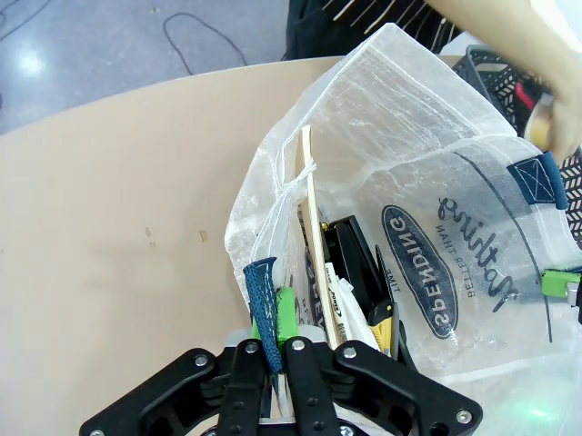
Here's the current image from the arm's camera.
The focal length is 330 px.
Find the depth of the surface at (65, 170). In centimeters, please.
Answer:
Approx. 30.2 cm
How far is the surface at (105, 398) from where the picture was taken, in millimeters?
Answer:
Approx. 281 mm
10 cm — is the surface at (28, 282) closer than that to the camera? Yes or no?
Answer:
No
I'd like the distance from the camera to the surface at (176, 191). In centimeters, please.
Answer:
Approx. 33.3 cm
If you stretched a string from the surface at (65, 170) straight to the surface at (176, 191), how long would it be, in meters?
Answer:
Approx. 0.139 m
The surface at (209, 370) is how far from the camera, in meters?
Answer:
Approx. 0.098 m
